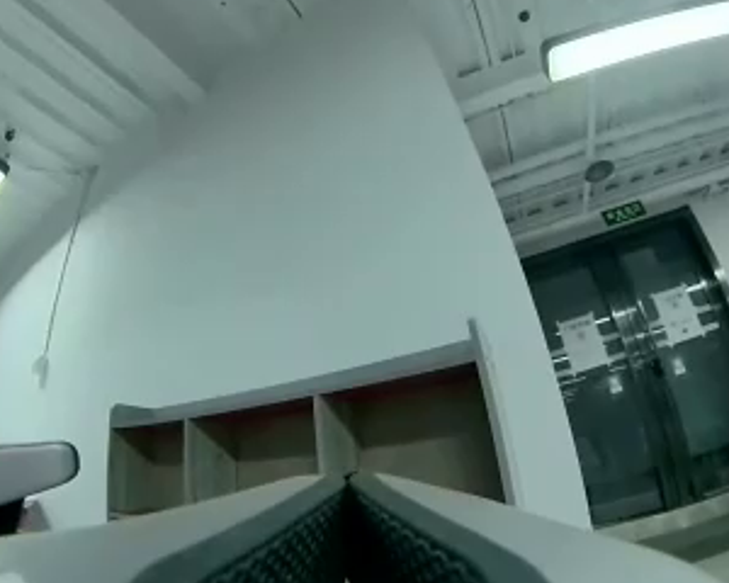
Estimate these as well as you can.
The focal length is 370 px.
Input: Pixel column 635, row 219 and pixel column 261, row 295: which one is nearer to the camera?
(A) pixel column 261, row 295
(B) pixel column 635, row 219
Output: (A) pixel column 261, row 295
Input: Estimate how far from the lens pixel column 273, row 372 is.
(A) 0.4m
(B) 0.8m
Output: (B) 0.8m
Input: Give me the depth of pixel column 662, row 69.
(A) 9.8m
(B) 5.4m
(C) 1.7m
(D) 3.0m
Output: (C) 1.7m
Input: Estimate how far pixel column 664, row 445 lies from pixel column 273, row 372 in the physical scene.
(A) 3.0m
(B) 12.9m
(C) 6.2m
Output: (A) 3.0m
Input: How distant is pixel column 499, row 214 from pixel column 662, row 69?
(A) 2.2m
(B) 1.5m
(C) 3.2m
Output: (A) 2.2m
